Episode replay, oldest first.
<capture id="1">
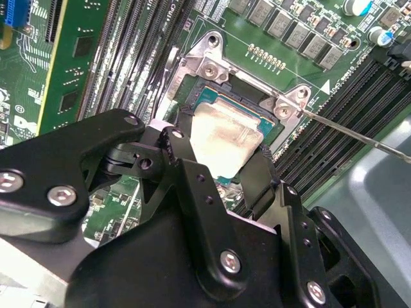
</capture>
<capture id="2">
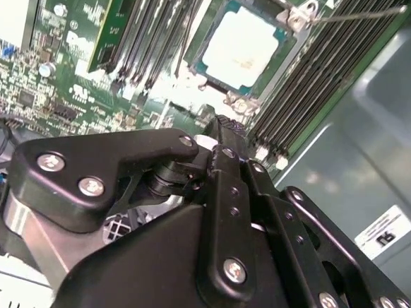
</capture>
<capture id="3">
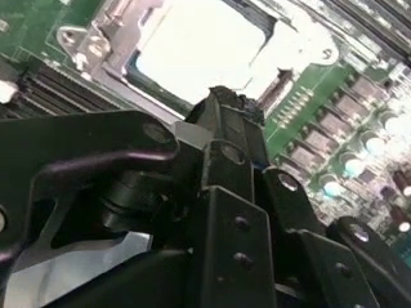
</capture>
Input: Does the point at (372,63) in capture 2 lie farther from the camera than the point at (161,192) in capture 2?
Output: Yes
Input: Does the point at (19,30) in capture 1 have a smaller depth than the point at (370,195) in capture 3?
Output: Yes
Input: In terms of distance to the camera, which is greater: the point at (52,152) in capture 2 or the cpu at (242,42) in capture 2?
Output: The cpu at (242,42) in capture 2
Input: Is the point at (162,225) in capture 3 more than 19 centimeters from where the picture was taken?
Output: No
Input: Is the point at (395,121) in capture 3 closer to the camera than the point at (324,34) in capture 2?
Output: No
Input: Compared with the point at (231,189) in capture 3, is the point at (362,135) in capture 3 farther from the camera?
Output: Yes
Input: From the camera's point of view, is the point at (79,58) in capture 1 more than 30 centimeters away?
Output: No
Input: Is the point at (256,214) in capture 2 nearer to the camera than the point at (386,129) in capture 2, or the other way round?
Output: The point at (256,214) in capture 2
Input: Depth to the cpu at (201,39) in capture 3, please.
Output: 20.6 centimeters
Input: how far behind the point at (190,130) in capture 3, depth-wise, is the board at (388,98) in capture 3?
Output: 9.8 centimeters
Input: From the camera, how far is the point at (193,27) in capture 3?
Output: 20.4 centimeters
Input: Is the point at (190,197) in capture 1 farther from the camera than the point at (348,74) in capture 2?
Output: No
